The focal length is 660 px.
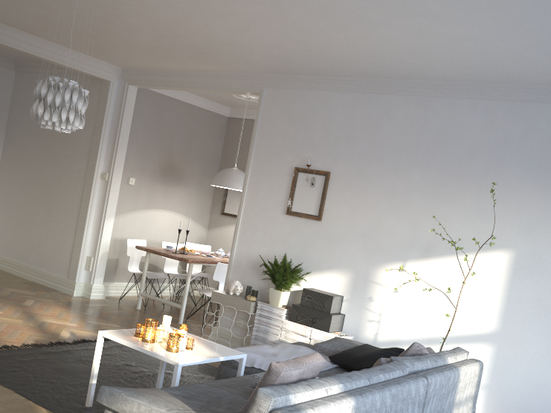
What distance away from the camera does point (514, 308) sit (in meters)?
5.16

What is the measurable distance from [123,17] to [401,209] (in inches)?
112

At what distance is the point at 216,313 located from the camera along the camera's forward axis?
25.4 feet

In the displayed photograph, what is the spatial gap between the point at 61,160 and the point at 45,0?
10.7 feet

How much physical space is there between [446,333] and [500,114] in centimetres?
183

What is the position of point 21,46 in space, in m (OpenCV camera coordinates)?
(-2.63, -1.66, 6.78)

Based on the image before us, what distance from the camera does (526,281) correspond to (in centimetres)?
514

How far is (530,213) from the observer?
5182mm

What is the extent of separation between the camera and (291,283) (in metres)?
6.14

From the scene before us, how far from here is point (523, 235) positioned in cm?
519

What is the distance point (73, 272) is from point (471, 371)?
16.7 ft

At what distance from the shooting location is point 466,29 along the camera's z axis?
4.15 m

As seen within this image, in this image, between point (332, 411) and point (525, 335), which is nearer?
point (332, 411)

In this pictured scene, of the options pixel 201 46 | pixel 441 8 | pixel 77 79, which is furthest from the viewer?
pixel 77 79

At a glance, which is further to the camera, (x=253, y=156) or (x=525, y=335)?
(x=253, y=156)

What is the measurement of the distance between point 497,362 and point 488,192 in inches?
53.2

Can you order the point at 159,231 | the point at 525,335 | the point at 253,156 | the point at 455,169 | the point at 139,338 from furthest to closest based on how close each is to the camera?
1. the point at 159,231
2. the point at 253,156
3. the point at 455,169
4. the point at 525,335
5. the point at 139,338

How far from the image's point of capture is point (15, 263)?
8.50 meters

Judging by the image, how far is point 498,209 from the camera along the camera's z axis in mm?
5319

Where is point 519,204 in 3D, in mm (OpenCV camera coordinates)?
(1901, -12, 5236)

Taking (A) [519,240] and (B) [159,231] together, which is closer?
(A) [519,240]

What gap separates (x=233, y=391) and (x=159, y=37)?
3.47 meters

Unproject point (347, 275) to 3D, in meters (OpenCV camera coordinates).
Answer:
(0.65, 0.62, 5.99)
